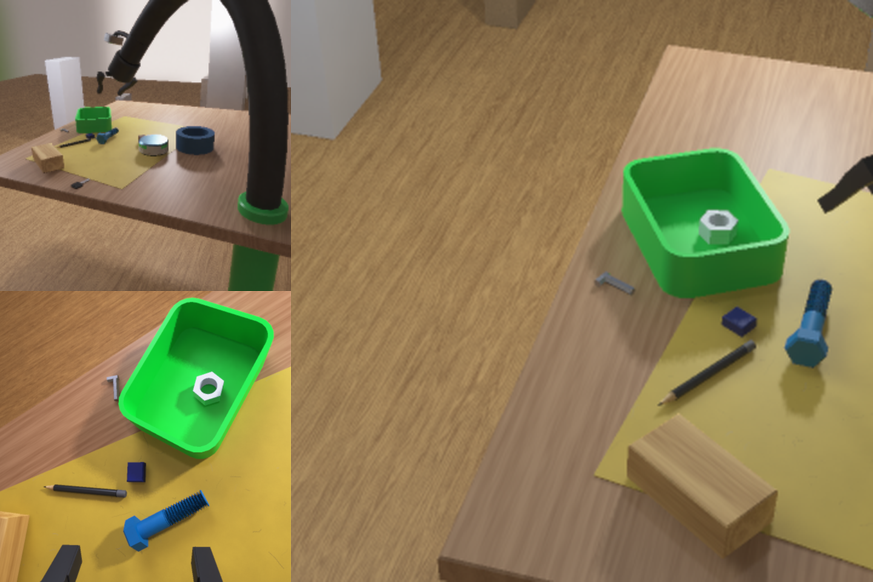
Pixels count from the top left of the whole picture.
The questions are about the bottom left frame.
Estimate the sideways and vertical offset of the tray located at 188,356 from the gripper's line of sight.
51 mm to the right / 88 mm up
Do you need to move left to be aligned with the pen located at 88,490?
yes
Looking at the image, is the hex key located at 115,386 situated on the gripper's left or right?
left
How far off is the nut located at 208,381 from the hand's fingertips?
219 mm
How far do I shift left or right to line up with the bolt located at 161,521?
15 mm to the right
how far forward must the claw go to be level with the block located at 136,471
148 mm
I need the approach-axis distance from the fingertips to the hex key located at 115,386.
228 mm
gripper pushed 100 mm where it points... still short of the tray located at 188,356?
yes
